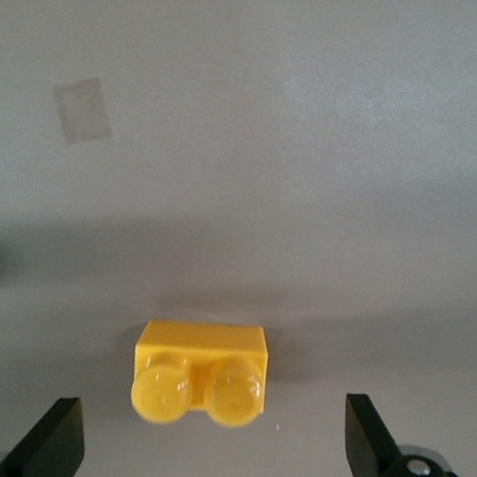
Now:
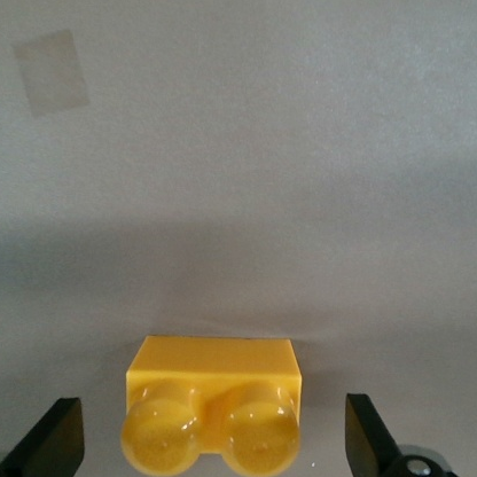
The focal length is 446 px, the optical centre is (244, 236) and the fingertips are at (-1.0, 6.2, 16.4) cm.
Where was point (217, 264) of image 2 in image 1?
[208, 264]
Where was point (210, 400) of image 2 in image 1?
[198, 367]
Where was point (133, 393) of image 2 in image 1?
[140, 362]
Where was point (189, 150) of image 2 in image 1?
[189, 175]
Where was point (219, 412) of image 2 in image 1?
[205, 376]
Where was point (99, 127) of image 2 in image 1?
[118, 154]
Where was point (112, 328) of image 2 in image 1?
[123, 313]
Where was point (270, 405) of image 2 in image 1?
[242, 373]
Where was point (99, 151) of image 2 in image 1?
[117, 173]
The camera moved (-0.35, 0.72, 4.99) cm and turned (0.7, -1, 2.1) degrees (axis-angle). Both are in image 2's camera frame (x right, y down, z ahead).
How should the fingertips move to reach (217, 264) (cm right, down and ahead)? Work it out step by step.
Same point in image 1: (208, 264)
Lens distortion: small
With the camera's turn undone = (208, 264) rotated by (-0.7, 1, -2.1) degrees = (217, 271)
Parallax in y = 271 - 264 = 7 px, too small to triangulate
Depth: about 18.6 cm
Right of the camera = (x - centre x) * depth / focal length = (217 - 244) * 18.6 / 446 = -1.1 cm
Down from the camera = (y - centre y) * depth / focal length = (264 - 236) * 18.6 / 446 = 1.2 cm
From the fingertips = (right, down, depth) - fingertips = (-1.1, 1.2, 18.6) - (-1.0, 6.2, 16.4) = (-0.1, -5.0, 2.2) cm
Between the fingers? no
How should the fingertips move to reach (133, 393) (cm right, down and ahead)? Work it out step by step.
Same point in image 1: (140, 362)
Lens distortion: small
With the camera's turn undone = (140, 362) rotated by (-0.7, 1, -2.1) degrees = (153, 371)
Parallax in y = 371 - 393 = -22 px
Pixels from centre = 371 - 236 = 135 px
Depth = (focal length * move down - pixels from centre * move ahead) / parallax = (446 * 0.72 - 135 * 4.99) / (-22) = (321.12 - 673.65) / (-22) = -352.53 / (-22) = 16.0 cm
Right of the camera = (x - centre x) * depth / focal length = (133 - 244) * 16.0 / 446 = -4.0 cm
Down from the camera = (y - centre y) * depth / focal length = (393 - 236) * 16.0 / 446 = 5.6 cm
From the fingertips = (right, down, depth) - fingertips = (-4.0, 5.6, 16.0) - (-1.0, 6.2, 16.4) = (-3.0, -0.6, -0.4) cm
Between the fingers? maybe
